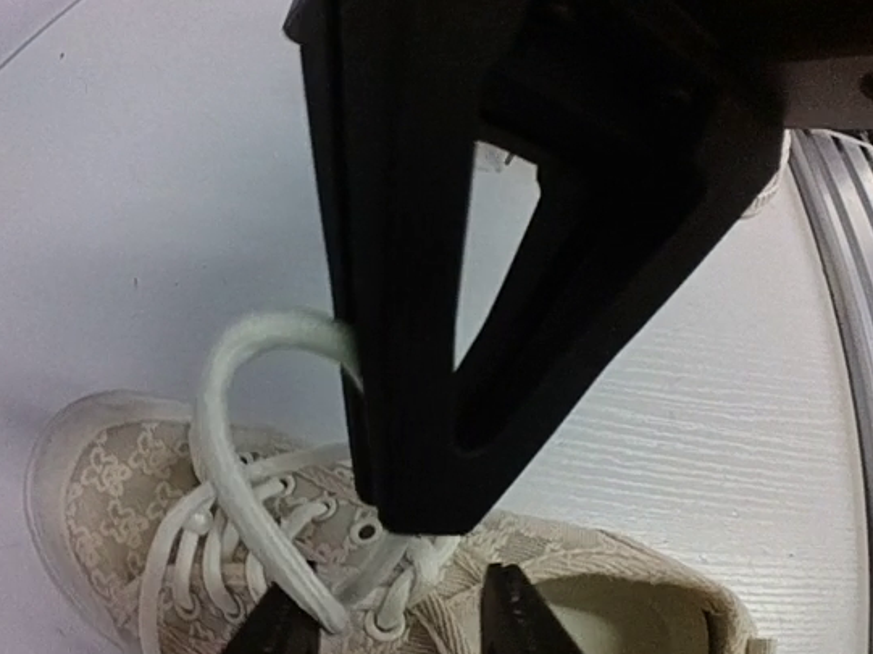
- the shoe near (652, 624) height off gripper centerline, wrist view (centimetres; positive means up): -5.7
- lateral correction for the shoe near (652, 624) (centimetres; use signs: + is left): -7.3
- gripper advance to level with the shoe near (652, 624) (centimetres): 1.9
